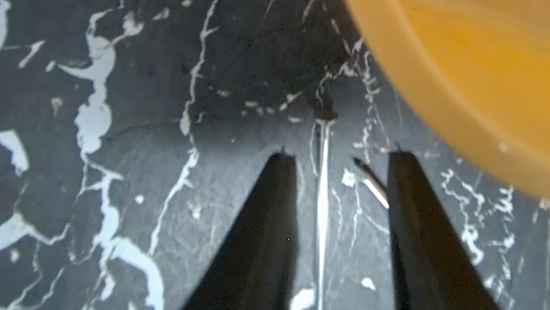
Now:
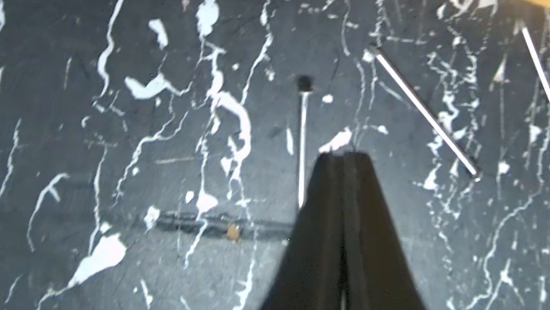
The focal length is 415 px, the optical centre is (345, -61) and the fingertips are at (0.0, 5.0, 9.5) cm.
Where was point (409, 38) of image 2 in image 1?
[414, 149]
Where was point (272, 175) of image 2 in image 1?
out of view
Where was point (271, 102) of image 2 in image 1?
[196, 251]
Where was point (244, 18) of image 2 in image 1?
[153, 125]
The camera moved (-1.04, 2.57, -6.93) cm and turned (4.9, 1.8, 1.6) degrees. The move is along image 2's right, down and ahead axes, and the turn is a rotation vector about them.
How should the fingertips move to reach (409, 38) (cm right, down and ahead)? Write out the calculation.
Same point in image 1: (414, 149)
Lens distortion: small
Corrected for the turn = (414, 149) rotated by (-4.9, -1.8, -1.6) degrees = (410, 193)
Disparity in y = 193 − 38 = 155 px
Pixels from centre = 193 − (-61) = 254 px
Depth = (focal length × move down − pixels from centre × move ahead) / disparity = (415 × 2.57 − 254 × (-6.93)) / 155 = (1066.55 − (-1760.22)) / 155 = 2826.77 / 155 = 18.2 cm
Right of the camera ≈ 2.8 cm
Down from the camera ≈ 4.1 cm
From the fingertips = (right, down, depth) − fingertips = (2.8, 4.1, 18.2) − (0.0, 5.0, 9.5) = (2.8, -0.9, 8.7) cm
Would the fingertips close on that exact spot? no
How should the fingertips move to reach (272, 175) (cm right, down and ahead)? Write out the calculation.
Same point in image 1: out of view, so can't triangulate
Depth by eye ≈ 17.2 cm
Right of the camera ≈ -3.0 cm
Down from the camera ≈ 9.1 cm
From the fingertips = (right, down, depth) − fingertips = (-3.0, 9.1, 17.2) − (0.0, 5.0, 9.5) = (-3.0, 4.1, 7.7) cm
Would the fingertips close on that exact spot? no
